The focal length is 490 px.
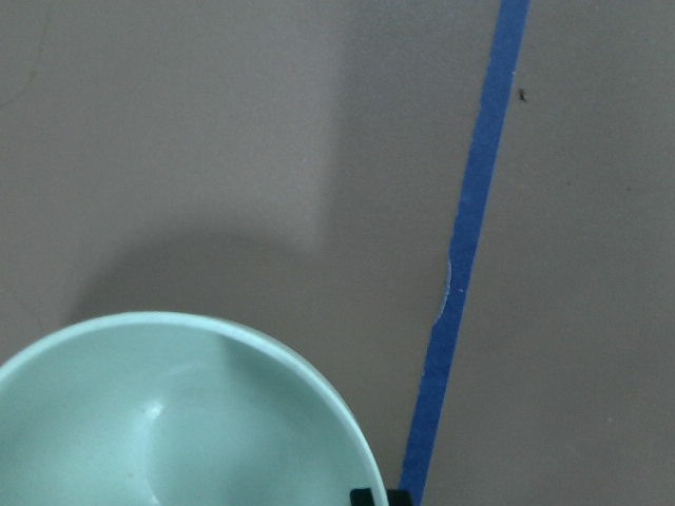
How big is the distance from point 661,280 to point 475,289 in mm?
68

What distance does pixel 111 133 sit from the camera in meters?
0.184

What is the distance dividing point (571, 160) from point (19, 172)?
0.207 metres

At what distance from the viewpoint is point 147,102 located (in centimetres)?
18.2

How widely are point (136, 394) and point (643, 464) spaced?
0.630 feet

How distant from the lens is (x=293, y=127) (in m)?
0.180

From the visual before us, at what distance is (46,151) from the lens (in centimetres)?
18.5

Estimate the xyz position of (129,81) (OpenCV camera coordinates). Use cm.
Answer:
(-7.8, -6.4, 18.2)

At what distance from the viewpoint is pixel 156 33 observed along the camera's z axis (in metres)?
0.180

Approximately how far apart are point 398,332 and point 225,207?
0.081m

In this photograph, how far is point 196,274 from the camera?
0.186 metres

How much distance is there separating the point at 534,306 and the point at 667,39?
106 millimetres

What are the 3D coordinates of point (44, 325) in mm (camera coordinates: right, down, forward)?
(-115, 29, 191)

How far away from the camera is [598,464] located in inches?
7.24

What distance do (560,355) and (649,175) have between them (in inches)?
2.87

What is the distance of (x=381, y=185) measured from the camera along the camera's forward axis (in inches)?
7.08

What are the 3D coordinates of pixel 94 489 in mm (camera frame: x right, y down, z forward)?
(-90, 89, 180)

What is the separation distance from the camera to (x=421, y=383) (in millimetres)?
185
